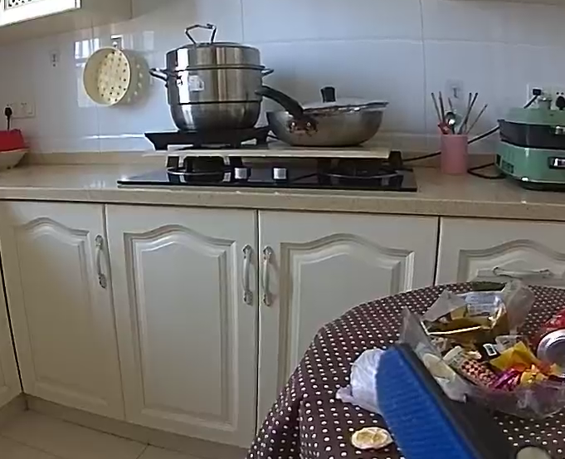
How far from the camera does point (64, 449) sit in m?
1.311

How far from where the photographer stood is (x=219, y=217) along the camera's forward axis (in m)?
1.156

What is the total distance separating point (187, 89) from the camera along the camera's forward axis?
1.332m

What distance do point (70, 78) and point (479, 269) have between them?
5.168 feet

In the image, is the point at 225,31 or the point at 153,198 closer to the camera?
the point at 153,198

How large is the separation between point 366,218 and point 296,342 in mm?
335

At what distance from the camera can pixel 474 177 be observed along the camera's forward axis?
1.327m

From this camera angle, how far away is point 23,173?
1576 mm

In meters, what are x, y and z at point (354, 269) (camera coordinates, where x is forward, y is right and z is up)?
(1.109, 0.159, -0.086)

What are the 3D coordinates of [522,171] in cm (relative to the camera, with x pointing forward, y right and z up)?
(113.0, 58.3, 13.1)

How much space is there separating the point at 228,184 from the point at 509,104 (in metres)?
0.924

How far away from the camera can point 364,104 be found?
1.267 m

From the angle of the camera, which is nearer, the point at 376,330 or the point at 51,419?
the point at 376,330

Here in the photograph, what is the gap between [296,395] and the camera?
0.498 meters

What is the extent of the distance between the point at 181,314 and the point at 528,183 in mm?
909

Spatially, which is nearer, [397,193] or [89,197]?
[397,193]

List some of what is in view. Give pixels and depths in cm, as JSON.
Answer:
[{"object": "green cooker", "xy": [549, 150], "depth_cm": 106.4}]

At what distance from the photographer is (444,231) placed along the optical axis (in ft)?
3.428
